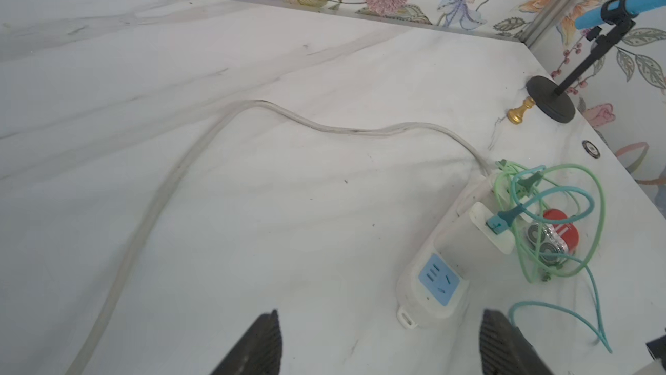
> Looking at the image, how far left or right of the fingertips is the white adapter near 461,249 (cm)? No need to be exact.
Right by 7 cm.
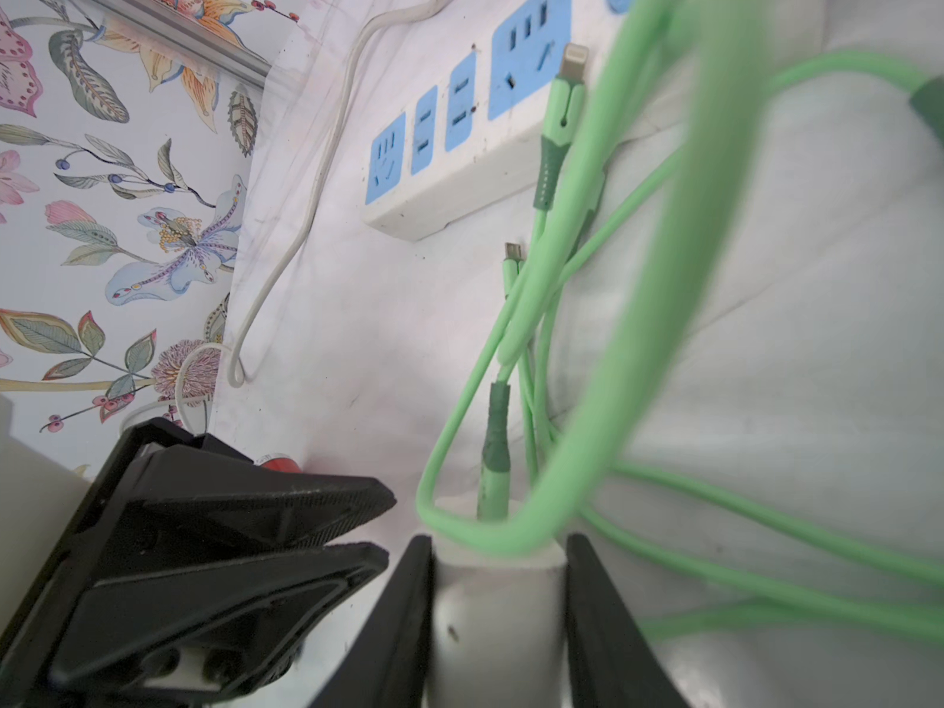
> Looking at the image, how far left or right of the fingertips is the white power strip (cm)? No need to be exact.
Left by 1 cm.
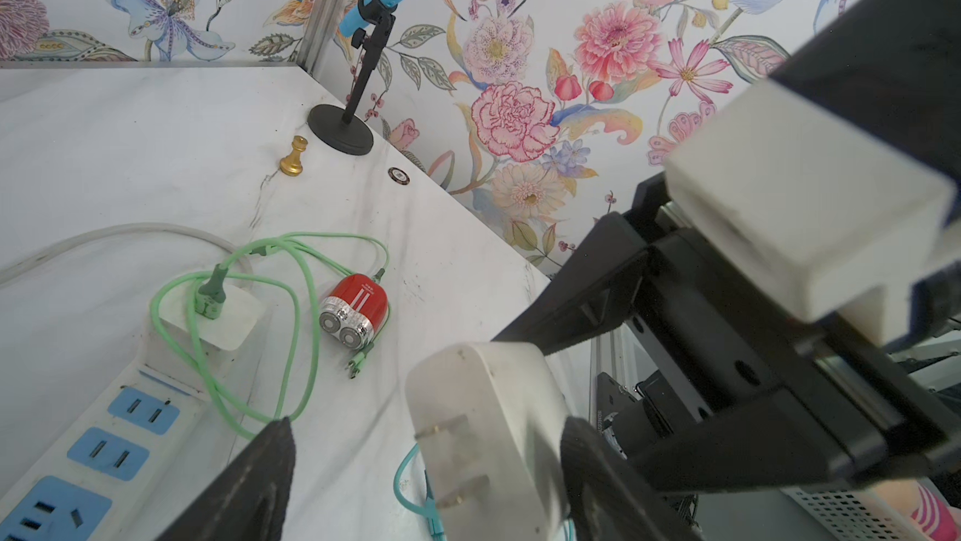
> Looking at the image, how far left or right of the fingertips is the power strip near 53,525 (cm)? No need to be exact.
Left by 17 cm.
